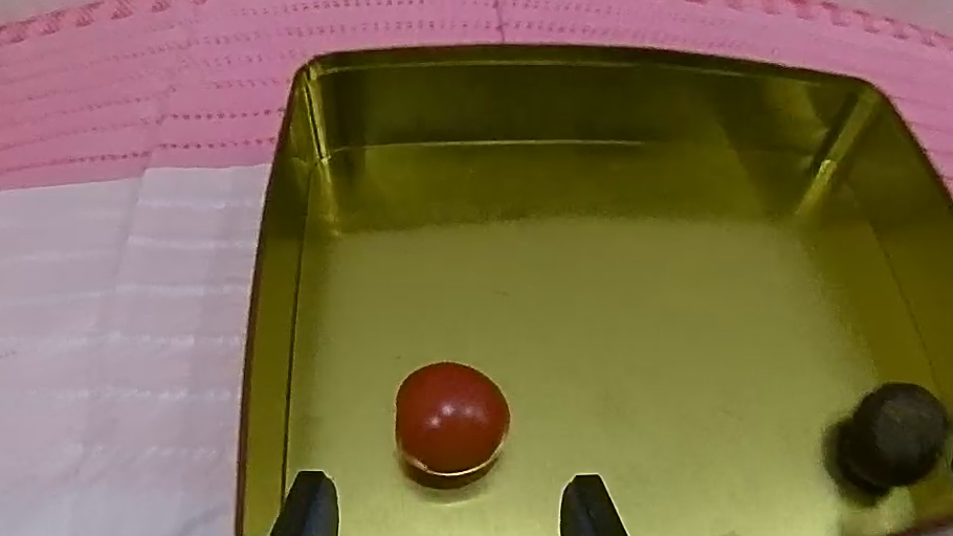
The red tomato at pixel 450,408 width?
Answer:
30 millimeters
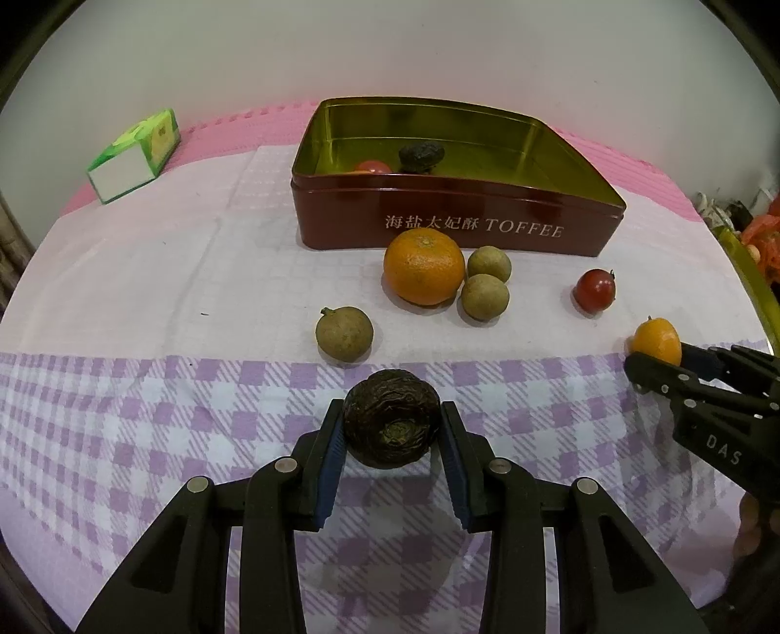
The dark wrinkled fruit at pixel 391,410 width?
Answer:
36 millimeters
